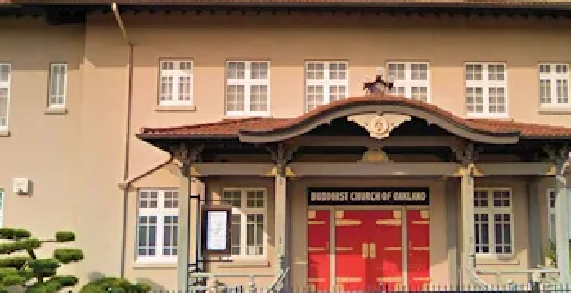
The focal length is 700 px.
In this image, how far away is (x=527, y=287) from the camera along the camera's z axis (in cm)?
1547

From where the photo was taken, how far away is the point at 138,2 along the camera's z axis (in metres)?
17.4

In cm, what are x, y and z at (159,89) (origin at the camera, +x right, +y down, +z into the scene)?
(-320, -148, 1823)

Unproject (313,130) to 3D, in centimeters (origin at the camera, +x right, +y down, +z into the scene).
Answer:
(61, -36, 1510)

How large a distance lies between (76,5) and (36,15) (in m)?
2.06

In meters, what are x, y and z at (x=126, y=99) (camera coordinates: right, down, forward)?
(-3.99, -1.22, 18.13)

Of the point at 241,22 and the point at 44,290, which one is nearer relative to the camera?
the point at 44,290

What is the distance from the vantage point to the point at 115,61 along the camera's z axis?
18248 millimetres

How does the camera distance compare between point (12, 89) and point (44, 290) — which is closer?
point (44, 290)

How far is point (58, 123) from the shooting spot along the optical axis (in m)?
18.8

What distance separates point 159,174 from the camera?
18.0 meters

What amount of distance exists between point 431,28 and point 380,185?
14.3 feet

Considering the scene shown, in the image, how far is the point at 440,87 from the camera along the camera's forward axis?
1802 centimetres

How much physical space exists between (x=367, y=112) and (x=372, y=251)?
479 cm

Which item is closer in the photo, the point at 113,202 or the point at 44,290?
the point at 44,290

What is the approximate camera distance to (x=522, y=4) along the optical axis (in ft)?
55.8

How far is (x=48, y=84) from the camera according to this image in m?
19.0

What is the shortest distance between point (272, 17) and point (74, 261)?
7.54m

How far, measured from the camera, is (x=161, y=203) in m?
18.0

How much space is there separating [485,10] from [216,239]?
8.66m

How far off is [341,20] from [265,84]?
2578mm
